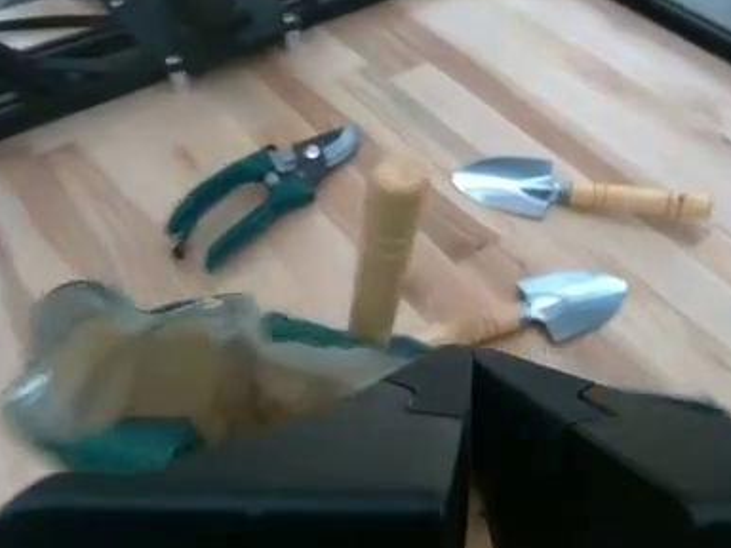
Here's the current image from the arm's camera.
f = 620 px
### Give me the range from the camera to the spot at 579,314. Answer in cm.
about 36.1cm

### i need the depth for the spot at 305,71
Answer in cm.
about 52.0cm

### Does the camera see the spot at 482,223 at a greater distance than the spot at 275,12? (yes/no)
no

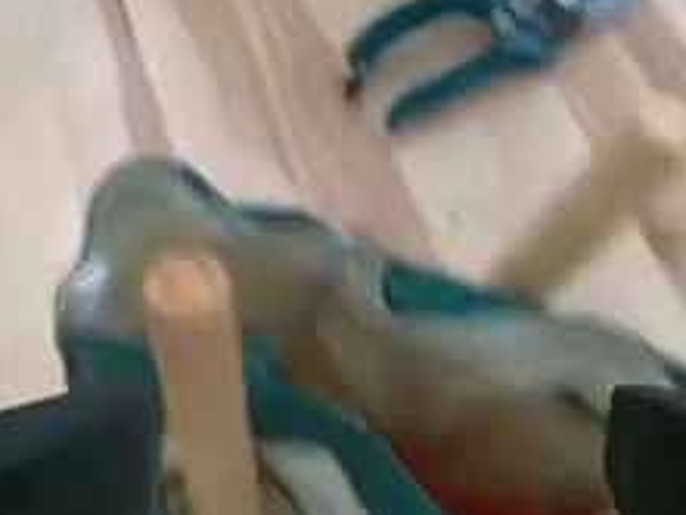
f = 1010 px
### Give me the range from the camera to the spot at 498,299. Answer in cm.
about 25.5cm

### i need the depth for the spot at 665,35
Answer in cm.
about 48.9cm

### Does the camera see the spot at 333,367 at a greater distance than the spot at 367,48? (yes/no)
no

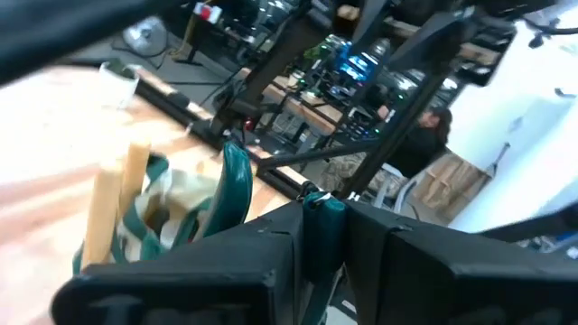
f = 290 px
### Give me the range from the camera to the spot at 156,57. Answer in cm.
about 369.0cm

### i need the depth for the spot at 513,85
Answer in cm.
about 398.9cm

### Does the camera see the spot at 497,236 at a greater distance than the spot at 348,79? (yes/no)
no

